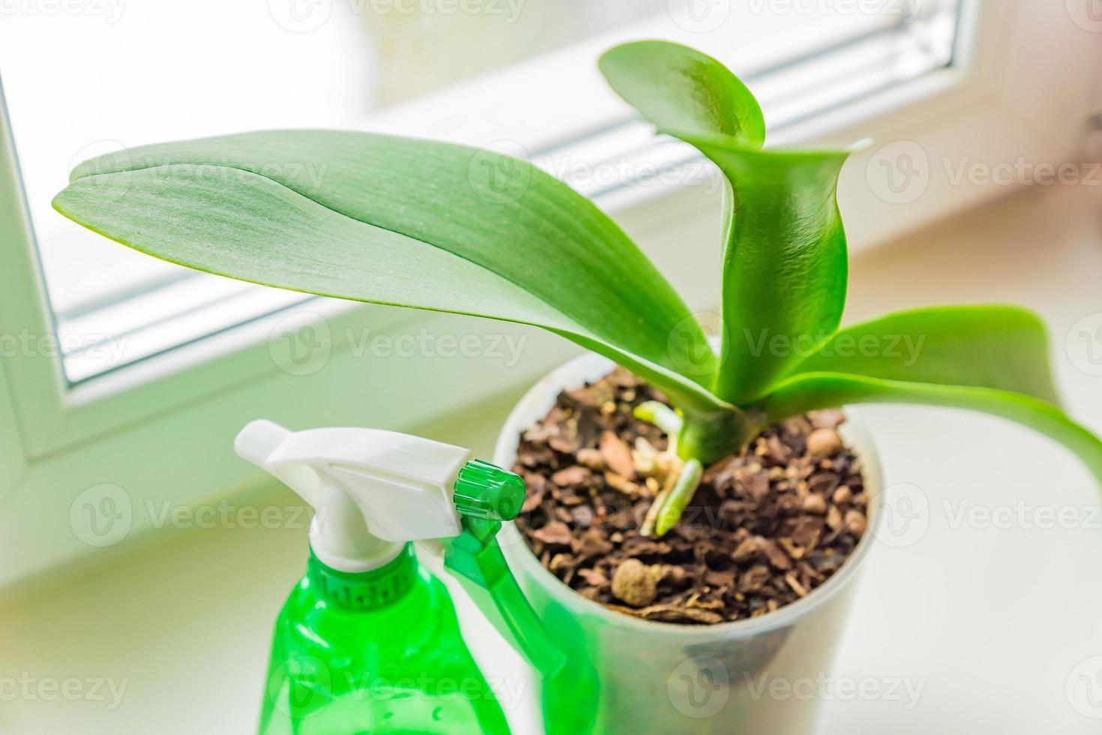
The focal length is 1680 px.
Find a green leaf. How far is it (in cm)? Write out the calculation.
Pixel: (401, 235)
Edges: (76, 169), (693, 317)
Size in pixels = √((693 − 76)² + (317 − 169)²) = 635 px
Actual size ≈ 18.7 cm
Distance = focal length × actual size ÷ size in pixels = 1680 × 18.7 ÷ 635 = 49.5 cm
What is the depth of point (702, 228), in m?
0.723
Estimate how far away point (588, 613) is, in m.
0.524
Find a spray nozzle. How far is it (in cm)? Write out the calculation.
Pixel: (407, 509)
Edges: (251, 423), (562, 655)
Size in pixels = √((562 − 251)² + (655 − 423)²) = 388 px
Actual size ≈ 11.2 cm
Distance = focal length × actual size ÷ size in pixels = 1680 × 11.2 ÷ 388 = 48.5 cm
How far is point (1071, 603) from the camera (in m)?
0.663
